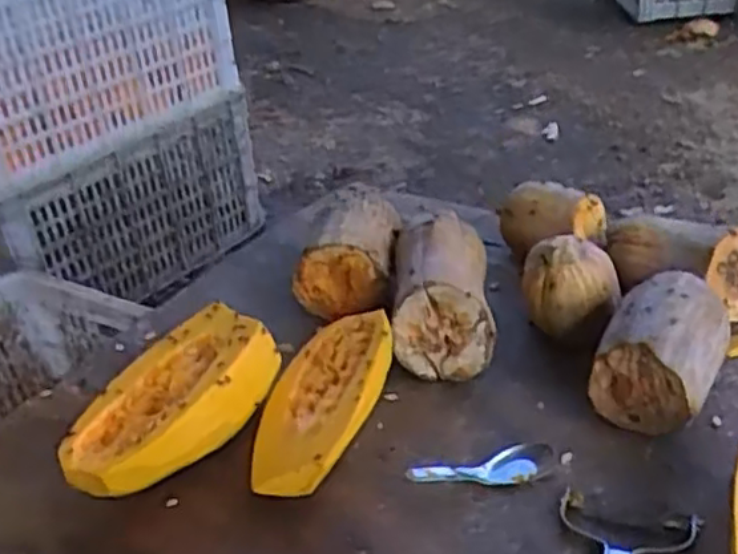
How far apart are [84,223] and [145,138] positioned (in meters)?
0.231

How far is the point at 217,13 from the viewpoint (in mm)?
2111

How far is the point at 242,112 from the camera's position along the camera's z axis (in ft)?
6.524

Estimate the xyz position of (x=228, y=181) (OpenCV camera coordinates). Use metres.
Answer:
(-0.325, -0.221, 1.984)

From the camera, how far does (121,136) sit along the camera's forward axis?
5.810 feet

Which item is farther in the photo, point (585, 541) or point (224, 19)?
point (224, 19)

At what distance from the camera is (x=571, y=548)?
2.023 ft

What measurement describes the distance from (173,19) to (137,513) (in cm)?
178.1

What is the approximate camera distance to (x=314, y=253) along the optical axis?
3.021ft

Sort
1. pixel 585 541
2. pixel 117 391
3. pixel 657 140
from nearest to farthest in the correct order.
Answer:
pixel 585 541, pixel 117 391, pixel 657 140

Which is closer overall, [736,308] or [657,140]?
[736,308]

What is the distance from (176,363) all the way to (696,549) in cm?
46.4

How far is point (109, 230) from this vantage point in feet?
5.584

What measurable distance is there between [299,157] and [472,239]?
202.1 centimetres

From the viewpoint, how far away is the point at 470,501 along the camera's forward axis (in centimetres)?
66.6

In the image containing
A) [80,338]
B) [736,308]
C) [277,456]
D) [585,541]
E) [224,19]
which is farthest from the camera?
[224,19]

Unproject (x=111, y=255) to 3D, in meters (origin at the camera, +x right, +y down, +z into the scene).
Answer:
(-0.515, -0.042, 1.716)

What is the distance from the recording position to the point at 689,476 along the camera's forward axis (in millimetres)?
663

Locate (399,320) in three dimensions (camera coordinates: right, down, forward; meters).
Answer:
(0.029, 0.042, 0.820)

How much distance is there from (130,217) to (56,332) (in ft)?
1.965

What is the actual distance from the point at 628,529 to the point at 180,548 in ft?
1.127

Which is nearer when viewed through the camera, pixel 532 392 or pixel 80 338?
pixel 532 392

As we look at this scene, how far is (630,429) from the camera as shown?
718 millimetres
